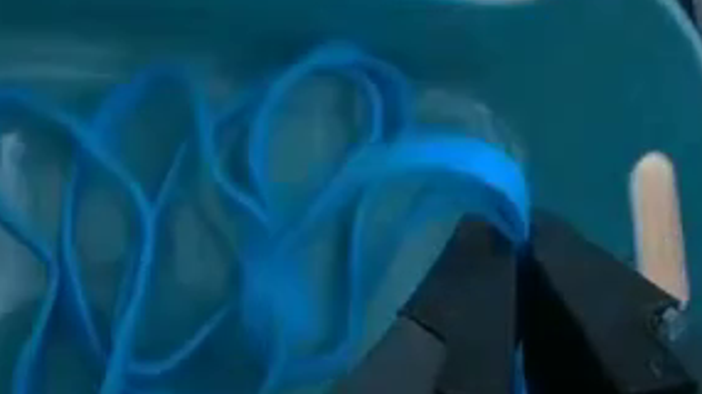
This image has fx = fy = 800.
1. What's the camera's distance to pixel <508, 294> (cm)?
About 7.9 cm.
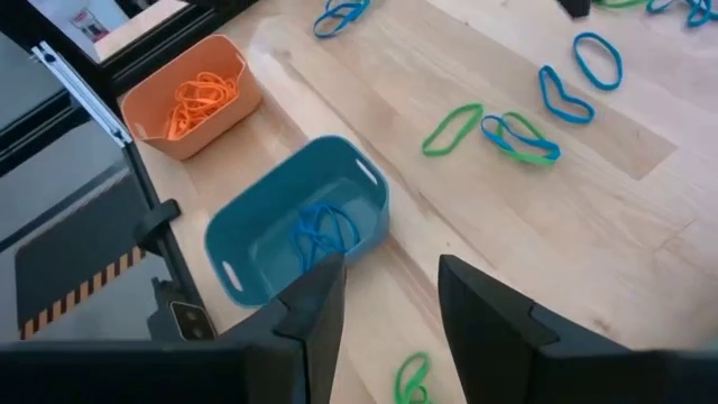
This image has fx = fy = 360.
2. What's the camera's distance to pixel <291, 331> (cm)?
About 6.0 cm.
